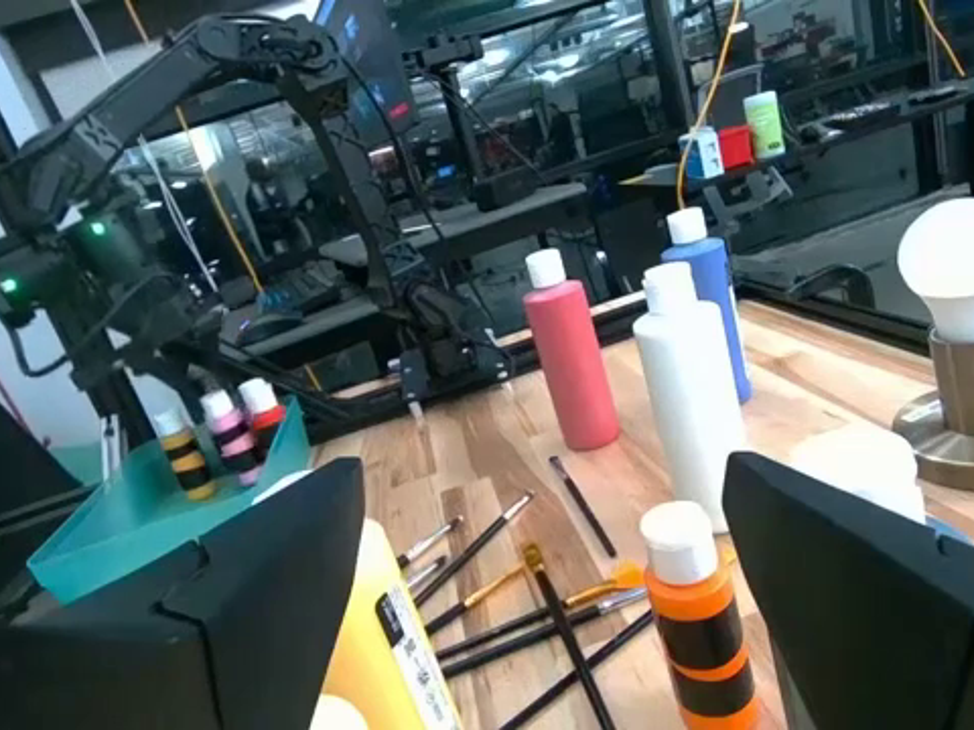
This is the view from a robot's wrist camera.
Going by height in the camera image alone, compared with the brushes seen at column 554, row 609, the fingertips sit higher.
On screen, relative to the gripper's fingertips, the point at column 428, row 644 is lower.
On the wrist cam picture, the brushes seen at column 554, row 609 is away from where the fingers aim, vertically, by 203 mm down.
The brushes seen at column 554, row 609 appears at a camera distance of 370 mm.
